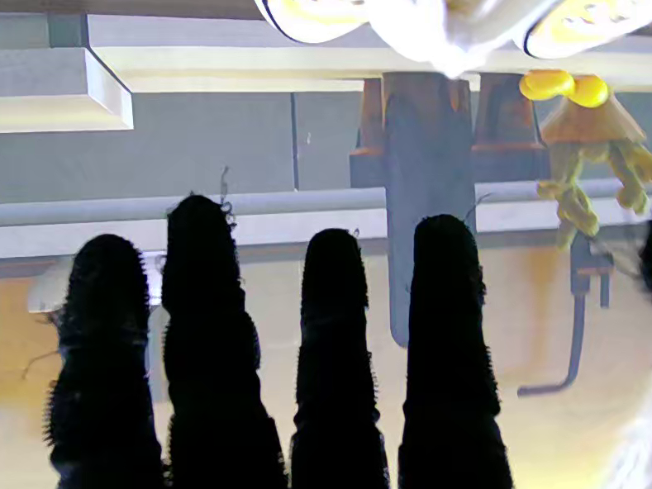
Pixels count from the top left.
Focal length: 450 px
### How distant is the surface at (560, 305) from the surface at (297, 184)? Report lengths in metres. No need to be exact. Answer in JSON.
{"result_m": 0.29}

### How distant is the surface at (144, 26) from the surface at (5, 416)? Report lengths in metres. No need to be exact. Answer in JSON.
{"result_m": 0.34}

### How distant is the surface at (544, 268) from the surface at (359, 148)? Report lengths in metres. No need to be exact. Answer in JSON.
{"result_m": 0.22}

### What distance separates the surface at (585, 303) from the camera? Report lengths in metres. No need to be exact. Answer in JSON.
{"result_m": 0.48}

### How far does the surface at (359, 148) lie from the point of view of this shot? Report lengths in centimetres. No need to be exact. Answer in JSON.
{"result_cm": 41}

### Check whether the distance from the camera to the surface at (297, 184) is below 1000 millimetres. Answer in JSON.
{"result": true}

